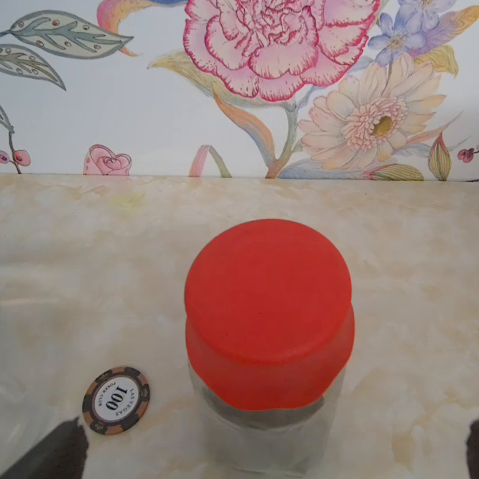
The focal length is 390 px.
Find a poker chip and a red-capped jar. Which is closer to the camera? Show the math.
Poker chip: at (117, 401), depth ≈ 24.3 cm
Red-capped jar: at (270, 343), depth ≈ 13.1 cm
Depths: 13.1 < 24.3
Closer: red-capped jar
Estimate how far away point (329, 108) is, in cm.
37.2
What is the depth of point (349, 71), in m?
0.350
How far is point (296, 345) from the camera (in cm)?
13.1
